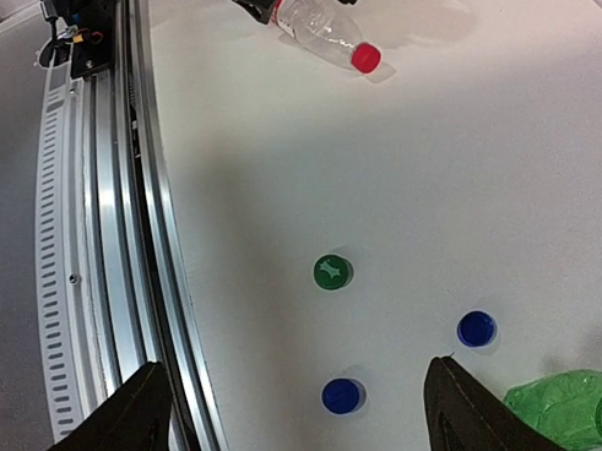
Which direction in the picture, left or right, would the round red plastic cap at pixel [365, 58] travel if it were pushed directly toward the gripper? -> left
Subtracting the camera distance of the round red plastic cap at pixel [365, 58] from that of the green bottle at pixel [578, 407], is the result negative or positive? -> negative
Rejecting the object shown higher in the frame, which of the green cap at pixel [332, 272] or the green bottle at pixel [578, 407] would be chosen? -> the green bottle
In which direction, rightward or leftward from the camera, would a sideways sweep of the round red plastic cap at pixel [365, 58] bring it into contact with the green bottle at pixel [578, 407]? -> rightward
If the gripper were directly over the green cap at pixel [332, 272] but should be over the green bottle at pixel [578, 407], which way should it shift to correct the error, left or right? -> right
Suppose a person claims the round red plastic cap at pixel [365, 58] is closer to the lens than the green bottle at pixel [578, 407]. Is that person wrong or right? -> wrong
